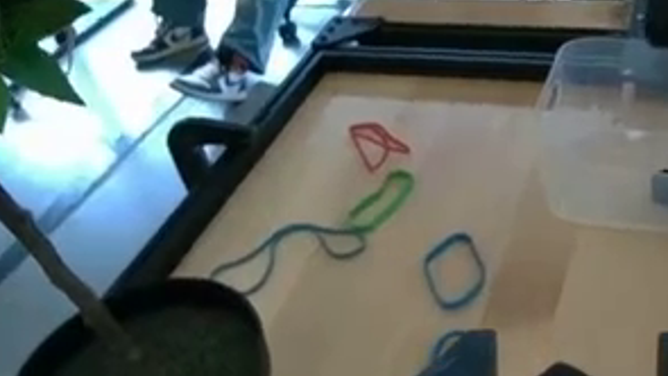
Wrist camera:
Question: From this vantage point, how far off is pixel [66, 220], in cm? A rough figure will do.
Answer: I'd say 225 cm.

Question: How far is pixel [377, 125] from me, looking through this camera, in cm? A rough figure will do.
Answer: I'd say 67 cm.

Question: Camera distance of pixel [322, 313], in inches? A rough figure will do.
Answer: That's 20 in.

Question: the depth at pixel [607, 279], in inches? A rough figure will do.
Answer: The depth is 18 in.

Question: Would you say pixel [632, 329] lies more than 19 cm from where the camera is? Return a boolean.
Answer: True

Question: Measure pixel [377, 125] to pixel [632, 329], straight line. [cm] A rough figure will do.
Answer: The distance is about 32 cm.

